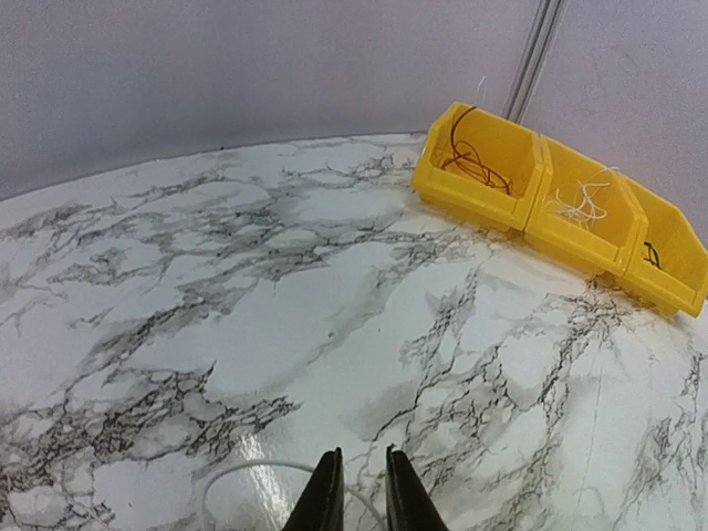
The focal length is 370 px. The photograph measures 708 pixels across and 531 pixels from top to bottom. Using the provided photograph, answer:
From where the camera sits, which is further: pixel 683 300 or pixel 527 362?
pixel 683 300

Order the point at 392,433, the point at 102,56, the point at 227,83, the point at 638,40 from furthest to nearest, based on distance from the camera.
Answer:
the point at 638,40
the point at 227,83
the point at 102,56
the point at 392,433

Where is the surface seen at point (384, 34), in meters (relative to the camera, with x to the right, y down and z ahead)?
(0.032, -0.321, 0.434)

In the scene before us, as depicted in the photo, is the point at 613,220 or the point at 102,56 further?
the point at 613,220

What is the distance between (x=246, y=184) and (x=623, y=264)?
1.283ft

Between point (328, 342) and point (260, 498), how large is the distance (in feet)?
0.35

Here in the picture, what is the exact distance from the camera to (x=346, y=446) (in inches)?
7.44

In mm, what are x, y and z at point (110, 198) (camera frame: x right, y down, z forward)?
(-244, -72, 303)

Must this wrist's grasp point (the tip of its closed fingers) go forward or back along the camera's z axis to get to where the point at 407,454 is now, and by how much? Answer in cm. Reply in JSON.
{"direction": "forward", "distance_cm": 9.8}

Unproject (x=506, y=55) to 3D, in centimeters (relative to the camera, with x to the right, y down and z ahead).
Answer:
(26.0, -38.9, 55.9)

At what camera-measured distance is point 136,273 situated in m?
0.25

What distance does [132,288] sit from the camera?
0.24 metres

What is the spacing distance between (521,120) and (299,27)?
1.607 ft

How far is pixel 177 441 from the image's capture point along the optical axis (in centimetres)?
17.0

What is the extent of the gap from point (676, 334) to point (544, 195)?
225 millimetres

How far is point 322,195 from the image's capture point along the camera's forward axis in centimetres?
36.3

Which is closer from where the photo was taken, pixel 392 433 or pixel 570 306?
pixel 392 433

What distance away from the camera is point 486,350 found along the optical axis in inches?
10.06

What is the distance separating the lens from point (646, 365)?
0.882ft

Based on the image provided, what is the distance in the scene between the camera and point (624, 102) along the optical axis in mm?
470

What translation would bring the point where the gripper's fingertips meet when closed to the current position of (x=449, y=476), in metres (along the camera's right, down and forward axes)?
(0.049, 0.060, 0.091)

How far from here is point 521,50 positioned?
564mm

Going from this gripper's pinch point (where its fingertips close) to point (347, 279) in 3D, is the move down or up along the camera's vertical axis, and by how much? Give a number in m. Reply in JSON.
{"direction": "up", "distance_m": 0.048}

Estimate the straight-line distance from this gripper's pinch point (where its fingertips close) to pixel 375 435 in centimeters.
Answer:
11.0

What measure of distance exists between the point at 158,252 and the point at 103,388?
12.2 cm

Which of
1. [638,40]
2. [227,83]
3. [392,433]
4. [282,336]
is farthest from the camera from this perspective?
[638,40]

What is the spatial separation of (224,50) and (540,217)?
15.04 inches
